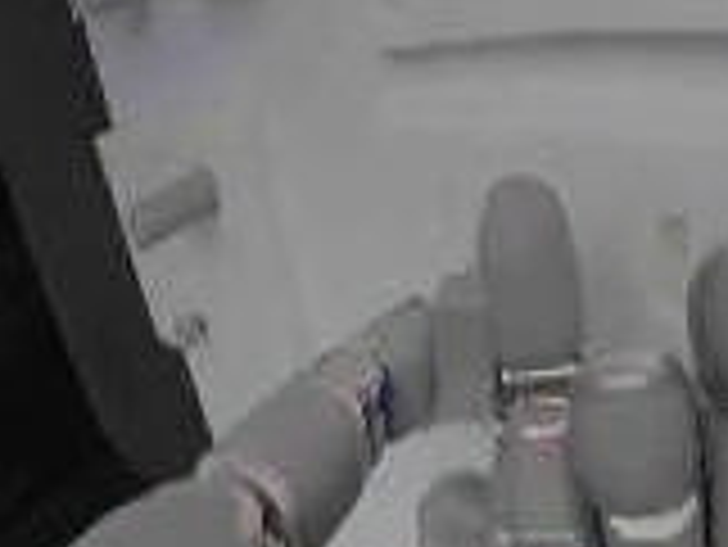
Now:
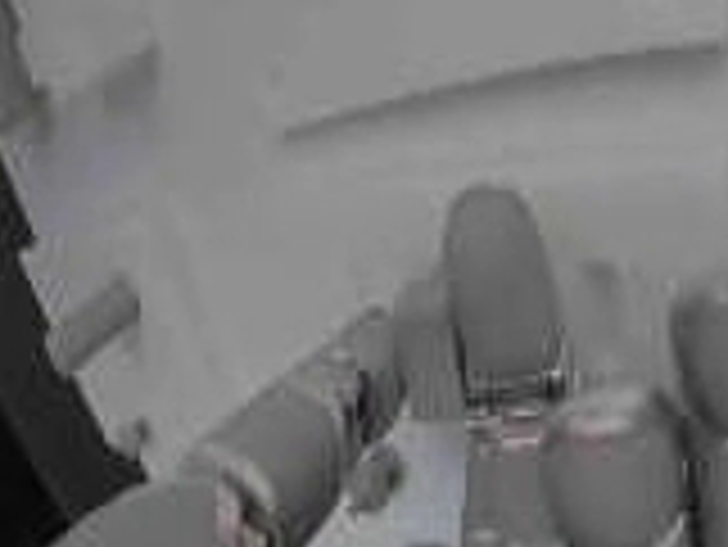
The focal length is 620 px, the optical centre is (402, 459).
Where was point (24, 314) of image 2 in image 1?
[93, 196]
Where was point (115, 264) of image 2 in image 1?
[199, 153]
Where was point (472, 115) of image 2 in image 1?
[570, 66]
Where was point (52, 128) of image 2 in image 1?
[151, 16]
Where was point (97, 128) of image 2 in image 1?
[199, 22]
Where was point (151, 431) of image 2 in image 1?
[210, 327]
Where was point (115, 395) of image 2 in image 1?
[180, 283]
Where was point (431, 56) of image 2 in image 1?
[541, 5]
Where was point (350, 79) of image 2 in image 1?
[461, 12]
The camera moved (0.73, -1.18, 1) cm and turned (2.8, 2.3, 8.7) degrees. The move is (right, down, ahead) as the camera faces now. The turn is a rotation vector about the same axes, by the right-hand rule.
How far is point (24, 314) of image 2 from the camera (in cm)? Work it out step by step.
Same point in image 1: (93, 196)
Lens distortion: too large to triangulate
Estimated depth: about 37.5 cm
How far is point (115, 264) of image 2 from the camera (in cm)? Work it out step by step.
Same point in image 1: (199, 153)
Lens distortion: too large to triangulate
Estimated depth: about 21.6 cm
